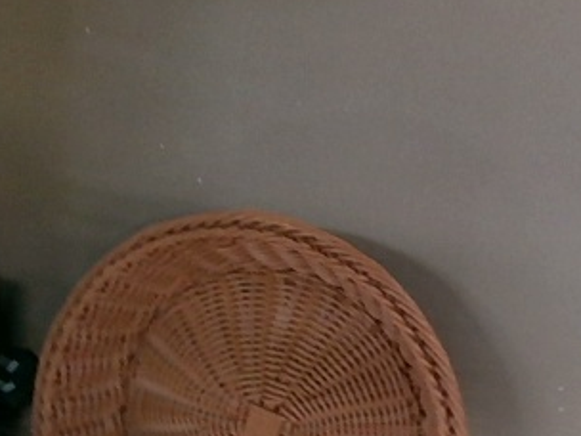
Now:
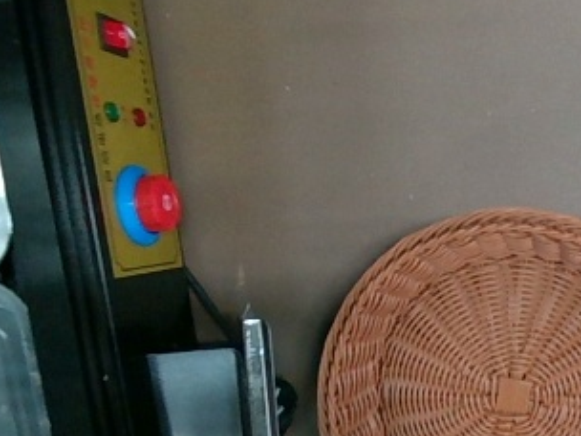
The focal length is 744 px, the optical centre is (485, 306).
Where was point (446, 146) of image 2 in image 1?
[246, 130]
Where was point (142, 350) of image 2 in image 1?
out of view
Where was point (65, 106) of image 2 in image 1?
out of view
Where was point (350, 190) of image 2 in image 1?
[136, 158]
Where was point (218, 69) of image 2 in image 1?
out of view
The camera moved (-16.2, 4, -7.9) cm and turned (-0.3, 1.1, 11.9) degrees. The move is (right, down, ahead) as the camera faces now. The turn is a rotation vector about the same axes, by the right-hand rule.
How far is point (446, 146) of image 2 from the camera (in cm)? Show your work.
Match in image 1: (246, 130)
Lens distortion: small
Corrected for the turn = (246, 130) rotated by (0.3, -1.1, -11.9) degrees = (198, 180)
Parallax in x = 198 − 446 = -248 px
Pixels from centre = 198 − 485 = -287 px
Depth = (focal length × move right − pixels from centre × move ahead) ÷ parallax = (744 × (-16.2) − (-287) × (-7.9)) ÷ (-248) = (-12052.8 − 2267.3) ÷ (-248) = -14320.1 ÷ (-248) = 57.7 cm
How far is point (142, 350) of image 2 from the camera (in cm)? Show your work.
Match in image 1: out of view, so can't triangulate
Estimated depth ≈ 52.8 cm
